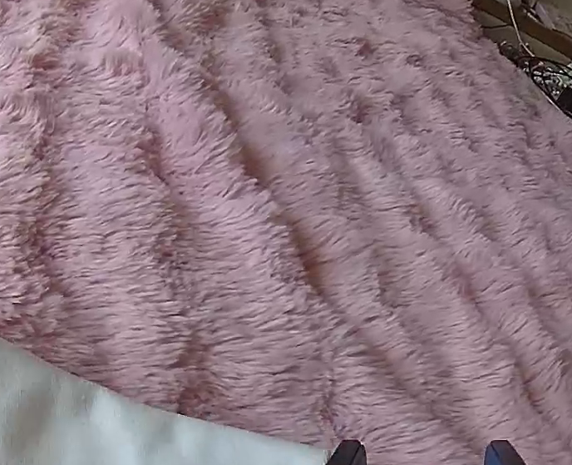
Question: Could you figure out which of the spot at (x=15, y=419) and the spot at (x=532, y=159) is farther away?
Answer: The spot at (x=532, y=159).

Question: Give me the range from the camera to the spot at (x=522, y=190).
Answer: 0.55 meters.

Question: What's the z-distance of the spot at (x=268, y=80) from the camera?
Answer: 0.50 meters.

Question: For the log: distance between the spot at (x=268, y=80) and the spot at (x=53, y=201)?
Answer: 0.24 meters.

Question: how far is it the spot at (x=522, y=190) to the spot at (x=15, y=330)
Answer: 0.46 meters.

